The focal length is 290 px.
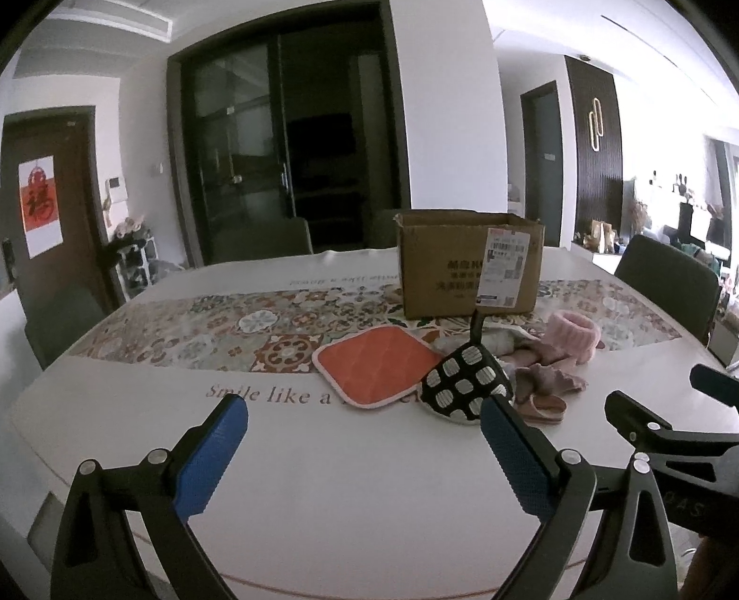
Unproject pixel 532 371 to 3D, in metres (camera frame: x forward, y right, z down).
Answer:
(0.264, 0.171, 0.072)

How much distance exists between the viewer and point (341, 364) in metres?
0.37

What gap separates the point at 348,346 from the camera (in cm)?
40.9

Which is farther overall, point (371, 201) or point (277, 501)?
point (371, 201)

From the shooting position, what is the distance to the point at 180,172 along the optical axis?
157.8 cm

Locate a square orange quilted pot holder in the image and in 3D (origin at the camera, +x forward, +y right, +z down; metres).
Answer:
[377, 364], at (0.366, 0.010, 0.083)

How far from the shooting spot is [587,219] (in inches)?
87.11

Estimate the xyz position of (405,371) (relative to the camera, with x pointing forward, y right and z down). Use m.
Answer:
(0.349, 0.045, 0.087)

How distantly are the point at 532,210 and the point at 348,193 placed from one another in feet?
9.21

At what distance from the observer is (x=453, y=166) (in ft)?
4.91

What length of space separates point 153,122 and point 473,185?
226.0 cm

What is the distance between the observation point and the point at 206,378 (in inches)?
14.13

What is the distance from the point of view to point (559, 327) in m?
0.33

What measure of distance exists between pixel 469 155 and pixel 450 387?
1.58 meters

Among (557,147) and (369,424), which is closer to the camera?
(369,424)

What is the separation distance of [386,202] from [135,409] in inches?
67.56

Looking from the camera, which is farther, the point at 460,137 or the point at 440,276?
the point at 460,137

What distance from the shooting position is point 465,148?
1446 millimetres
